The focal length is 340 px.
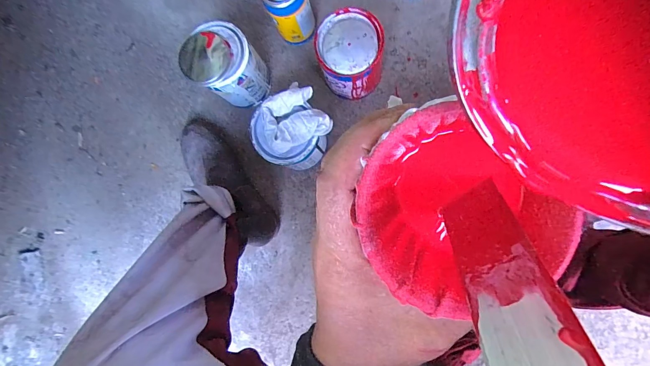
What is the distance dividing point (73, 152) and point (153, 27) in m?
0.315

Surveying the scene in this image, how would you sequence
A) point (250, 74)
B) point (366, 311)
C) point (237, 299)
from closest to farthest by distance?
1. point (366, 311)
2. point (250, 74)
3. point (237, 299)

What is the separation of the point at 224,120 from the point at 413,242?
602 millimetres

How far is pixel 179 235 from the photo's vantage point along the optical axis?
1.375 ft

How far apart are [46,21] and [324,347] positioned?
94.9 centimetres

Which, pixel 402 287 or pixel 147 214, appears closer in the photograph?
pixel 402 287

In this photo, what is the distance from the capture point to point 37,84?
75.0 cm

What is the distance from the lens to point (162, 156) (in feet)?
2.248

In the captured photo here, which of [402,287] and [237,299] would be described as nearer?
[402,287]

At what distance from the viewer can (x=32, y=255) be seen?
0.700m

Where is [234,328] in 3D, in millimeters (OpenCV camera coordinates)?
(-172, 276, 634)

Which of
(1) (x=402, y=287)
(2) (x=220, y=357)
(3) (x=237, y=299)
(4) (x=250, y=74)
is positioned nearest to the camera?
(1) (x=402, y=287)

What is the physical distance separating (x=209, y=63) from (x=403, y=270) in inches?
19.96

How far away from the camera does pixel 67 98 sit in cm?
72.9

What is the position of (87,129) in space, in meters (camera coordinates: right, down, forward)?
(-0.504, -0.114, 0.712)

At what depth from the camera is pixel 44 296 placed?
69.4cm

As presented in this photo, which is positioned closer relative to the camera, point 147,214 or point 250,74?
point 250,74

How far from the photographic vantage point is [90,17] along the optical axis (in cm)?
73.3

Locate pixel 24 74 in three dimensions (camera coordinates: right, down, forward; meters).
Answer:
(-0.676, -0.243, 0.754)

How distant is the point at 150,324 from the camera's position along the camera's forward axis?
0.903ft

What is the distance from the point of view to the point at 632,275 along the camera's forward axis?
36.5cm

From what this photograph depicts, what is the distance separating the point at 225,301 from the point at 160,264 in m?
0.080

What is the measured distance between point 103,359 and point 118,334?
2.5cm
